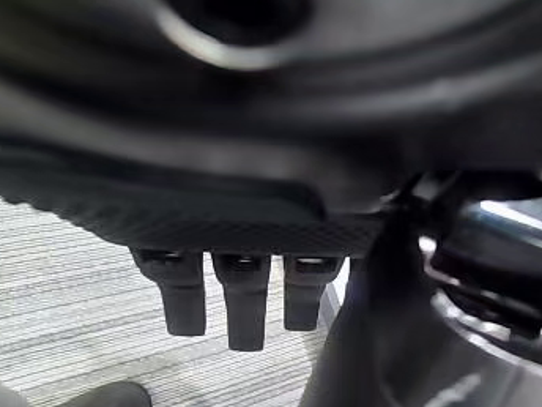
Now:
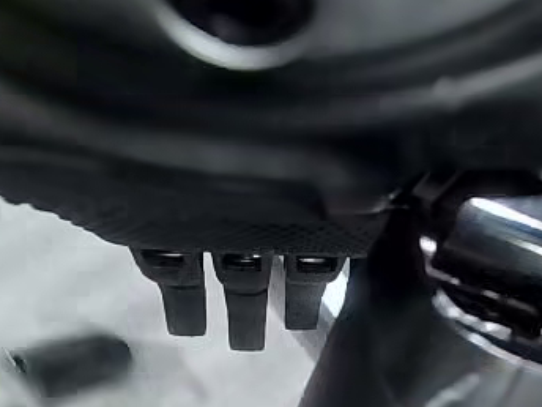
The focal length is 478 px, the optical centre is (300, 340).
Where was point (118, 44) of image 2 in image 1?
on the gripper
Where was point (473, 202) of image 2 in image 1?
moved
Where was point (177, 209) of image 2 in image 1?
on the gripper
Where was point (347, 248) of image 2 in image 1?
on the gripper
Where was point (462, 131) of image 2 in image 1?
on the gripper
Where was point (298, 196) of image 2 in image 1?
on the gripper
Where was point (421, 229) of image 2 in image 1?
on the gripper
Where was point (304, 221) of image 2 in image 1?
on the gripper
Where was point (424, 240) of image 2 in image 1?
on the gripper
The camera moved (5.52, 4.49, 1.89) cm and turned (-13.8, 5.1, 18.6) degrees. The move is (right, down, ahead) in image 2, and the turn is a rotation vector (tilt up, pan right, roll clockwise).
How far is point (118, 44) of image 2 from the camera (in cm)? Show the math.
In image 1: it moves with the camera, so can't triangulate
Depth: about 4.6 cm
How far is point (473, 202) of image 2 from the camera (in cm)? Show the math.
In image 1: it moved, so can't triangulate
Depth: about 5.8 cm
